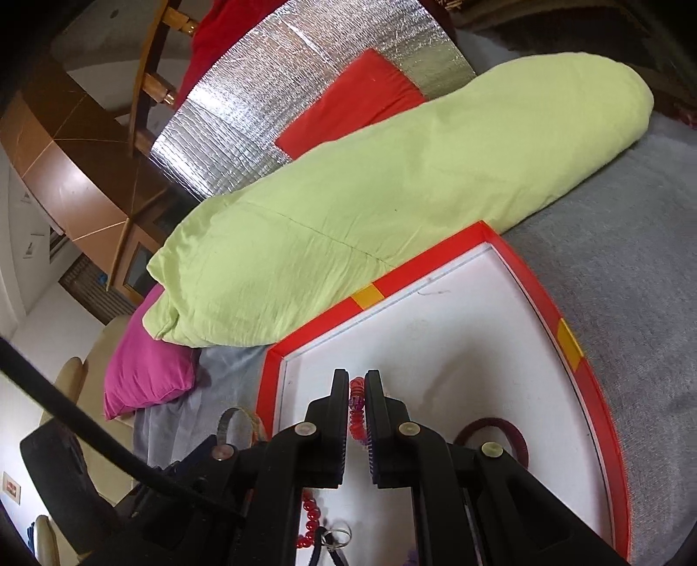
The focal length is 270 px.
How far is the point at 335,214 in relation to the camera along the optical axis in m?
0.250

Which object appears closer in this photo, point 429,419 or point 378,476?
point 378,476

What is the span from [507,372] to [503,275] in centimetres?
7.9

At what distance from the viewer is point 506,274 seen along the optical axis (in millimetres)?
181

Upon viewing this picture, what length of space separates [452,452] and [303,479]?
47mm

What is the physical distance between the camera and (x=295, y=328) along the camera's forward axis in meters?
0.331

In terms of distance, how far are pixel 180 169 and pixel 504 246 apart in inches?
40.18

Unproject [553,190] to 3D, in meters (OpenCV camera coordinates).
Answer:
(0.176, -0.103, 0.170)

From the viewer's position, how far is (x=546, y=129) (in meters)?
0.147

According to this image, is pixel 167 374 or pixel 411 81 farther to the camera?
pixel 411 81

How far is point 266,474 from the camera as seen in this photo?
59 mm

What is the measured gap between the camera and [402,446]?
2.95 inches

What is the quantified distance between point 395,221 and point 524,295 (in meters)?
0.134

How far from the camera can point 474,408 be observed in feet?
0.470

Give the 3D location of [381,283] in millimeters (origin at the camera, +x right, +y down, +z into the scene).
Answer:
(25, -22, 239)

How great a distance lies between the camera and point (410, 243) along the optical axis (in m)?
0.246

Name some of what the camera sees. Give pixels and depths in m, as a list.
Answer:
- tray (575,348): 0.096 m

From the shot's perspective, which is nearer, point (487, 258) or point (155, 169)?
point (487, 258)
